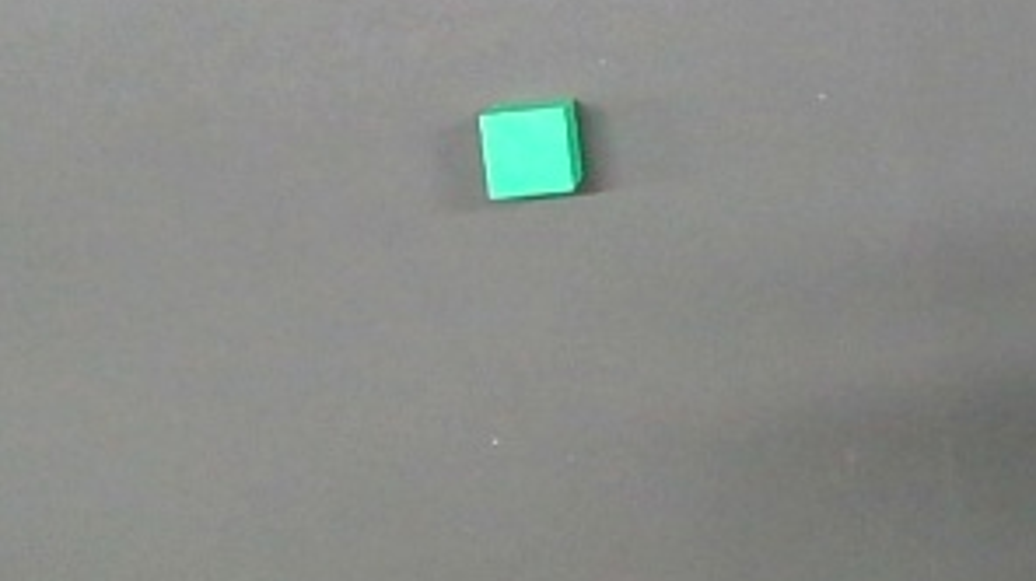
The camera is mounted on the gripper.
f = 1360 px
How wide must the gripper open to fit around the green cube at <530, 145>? 4.0 centimetres
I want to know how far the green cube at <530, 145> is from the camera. 56.8 centimetres
